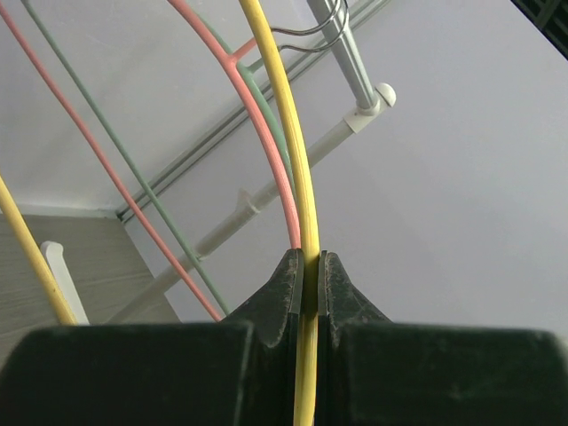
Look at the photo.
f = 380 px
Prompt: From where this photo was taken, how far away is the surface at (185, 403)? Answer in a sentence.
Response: The camera is 3.1 cm from the surface at (185, 403).

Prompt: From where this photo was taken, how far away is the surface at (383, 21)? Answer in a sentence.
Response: The camera is 78.0 cm from the surface at (383, 21).

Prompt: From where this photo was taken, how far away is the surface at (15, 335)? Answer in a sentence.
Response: The camera is 53.0 cm from the surface at (15, 335).

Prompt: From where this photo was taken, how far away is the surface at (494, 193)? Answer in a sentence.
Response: The camera is 69.9 cm from the surface at (494, 193).

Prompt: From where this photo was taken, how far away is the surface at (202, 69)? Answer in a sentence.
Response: The camera is 67.6 cm from the surface at (202, 69).

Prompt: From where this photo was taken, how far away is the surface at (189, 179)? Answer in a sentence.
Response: The camera is 89.0 cm from the surface at (189, 179).

